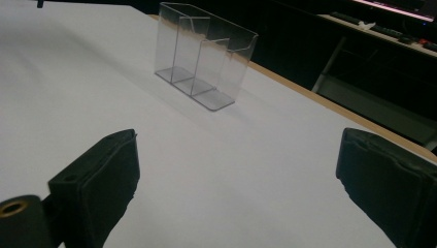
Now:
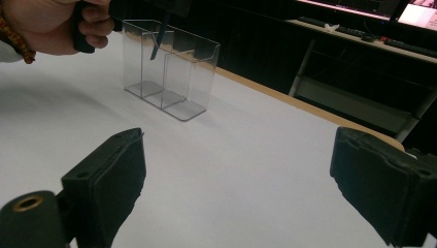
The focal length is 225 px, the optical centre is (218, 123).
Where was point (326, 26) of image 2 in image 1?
[360, 23]
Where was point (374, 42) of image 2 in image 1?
[412, 45]
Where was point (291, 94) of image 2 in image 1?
[314, 92]
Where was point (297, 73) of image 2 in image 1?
[322, 71]
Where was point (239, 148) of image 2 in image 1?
[267, 143]
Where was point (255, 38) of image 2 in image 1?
[282, 31]
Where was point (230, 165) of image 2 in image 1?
[257, 161]
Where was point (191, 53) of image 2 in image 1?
[225, 41]
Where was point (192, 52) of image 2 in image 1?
[227, 40]
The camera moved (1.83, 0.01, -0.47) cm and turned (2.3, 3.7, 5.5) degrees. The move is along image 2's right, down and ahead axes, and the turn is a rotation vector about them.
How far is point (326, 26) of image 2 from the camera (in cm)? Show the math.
Same point in image 1: (360, 23)
Lens distortion: small
Corrected for the turn = (360, 23) rotated by (-2.3, -3.7, -5.5) degrees = (329, 25)
Shift in x = 329 − 326 = 3 px, too small to triangulate
Depth ≈ 119.7 cm
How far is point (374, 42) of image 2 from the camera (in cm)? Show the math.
Same point in image 1: (412, 45)
Lens distortion: small
Corrected for the turn = (412, 45) rotated by (-2.3, -3.7, -5.5) degrees = (378, 42)
Shift in x = 378 − 374 = 4 px, too small to triangulate
Depth ≈ 116.1 cm
